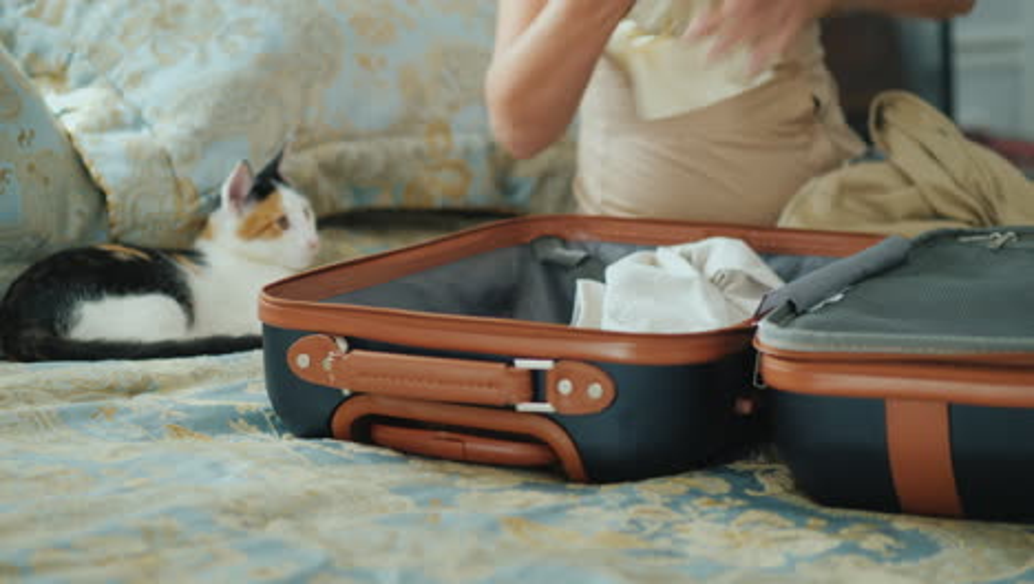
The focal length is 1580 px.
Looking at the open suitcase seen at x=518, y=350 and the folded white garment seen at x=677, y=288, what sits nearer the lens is the open suitcase.
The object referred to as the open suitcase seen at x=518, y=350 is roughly 49 centimeters long.
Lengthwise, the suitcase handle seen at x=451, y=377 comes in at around 25 centimeters.
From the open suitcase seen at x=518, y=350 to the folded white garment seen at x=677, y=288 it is 24 centimeters.
